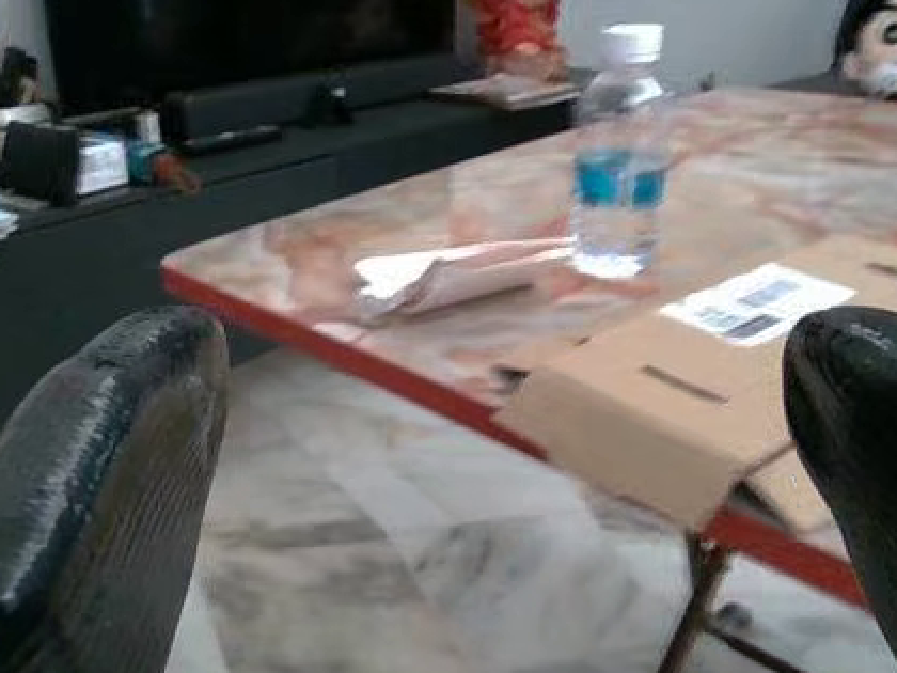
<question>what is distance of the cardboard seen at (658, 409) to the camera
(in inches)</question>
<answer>13.5 inches</answer>
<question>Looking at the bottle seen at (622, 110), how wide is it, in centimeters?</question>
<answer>4.9 centimeters</answer>
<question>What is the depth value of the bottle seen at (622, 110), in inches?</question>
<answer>18.4 inches</answer>
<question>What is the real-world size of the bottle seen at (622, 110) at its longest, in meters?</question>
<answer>0.139 meters</answer>
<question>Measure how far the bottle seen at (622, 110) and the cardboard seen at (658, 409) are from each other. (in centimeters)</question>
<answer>19.9 centimeters</answer>
